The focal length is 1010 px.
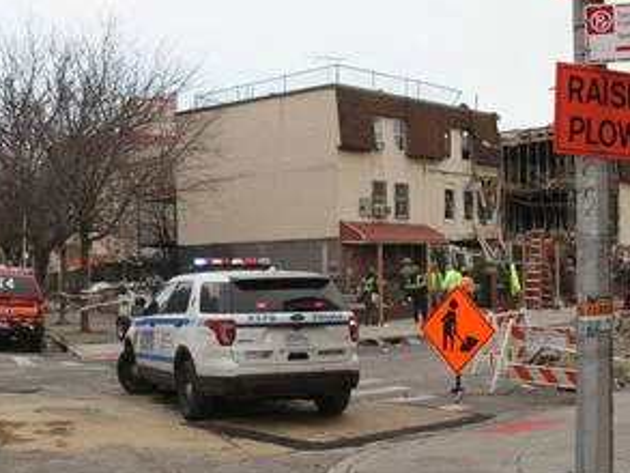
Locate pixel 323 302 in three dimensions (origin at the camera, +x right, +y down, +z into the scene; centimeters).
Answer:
(10, 76, 1174)

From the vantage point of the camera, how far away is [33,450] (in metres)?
9.77

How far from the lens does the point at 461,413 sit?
42.0 ft

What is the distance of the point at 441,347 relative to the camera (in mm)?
13732

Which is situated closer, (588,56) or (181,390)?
(588,56)

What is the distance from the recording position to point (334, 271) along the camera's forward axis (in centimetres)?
3763

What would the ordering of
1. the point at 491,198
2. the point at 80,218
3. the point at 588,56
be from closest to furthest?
the point at 588,56, the point at 80,218, the point at 491,198

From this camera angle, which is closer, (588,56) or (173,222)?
(588,56)

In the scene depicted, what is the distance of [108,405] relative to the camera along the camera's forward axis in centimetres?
1332

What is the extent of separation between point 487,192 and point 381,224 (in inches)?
301

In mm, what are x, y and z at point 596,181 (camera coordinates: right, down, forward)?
(1531, -300, 5536)

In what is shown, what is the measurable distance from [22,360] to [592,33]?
1831cm

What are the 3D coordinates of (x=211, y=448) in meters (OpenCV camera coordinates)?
(-1.06, 2.17, 10.37)

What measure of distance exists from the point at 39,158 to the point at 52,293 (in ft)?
71.2

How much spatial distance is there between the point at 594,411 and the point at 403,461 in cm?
426

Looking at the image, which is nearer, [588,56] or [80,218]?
[588,56]

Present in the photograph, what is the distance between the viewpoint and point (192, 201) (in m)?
42.9

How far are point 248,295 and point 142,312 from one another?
3.10 m

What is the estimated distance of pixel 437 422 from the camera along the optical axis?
1211 cm

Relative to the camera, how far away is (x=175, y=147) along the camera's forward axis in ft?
117

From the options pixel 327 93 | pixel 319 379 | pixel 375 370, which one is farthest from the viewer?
pixel 327 93

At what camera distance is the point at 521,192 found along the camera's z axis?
156 feet

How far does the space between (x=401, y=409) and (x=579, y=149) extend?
821 cm
